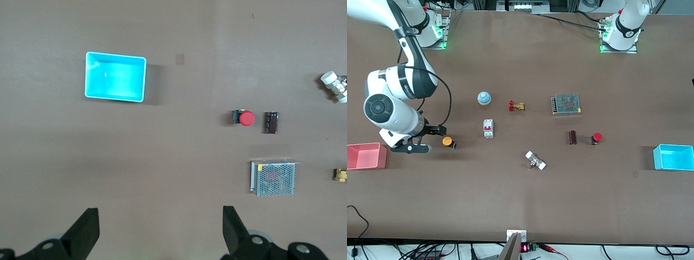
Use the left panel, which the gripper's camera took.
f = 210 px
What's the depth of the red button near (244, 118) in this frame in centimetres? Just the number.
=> 53.1
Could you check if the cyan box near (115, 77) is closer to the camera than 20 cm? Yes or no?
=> no
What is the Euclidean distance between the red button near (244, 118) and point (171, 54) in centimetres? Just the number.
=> 26.1
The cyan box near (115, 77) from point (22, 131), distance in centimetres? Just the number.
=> 31.1
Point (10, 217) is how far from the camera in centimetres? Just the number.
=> 63.2
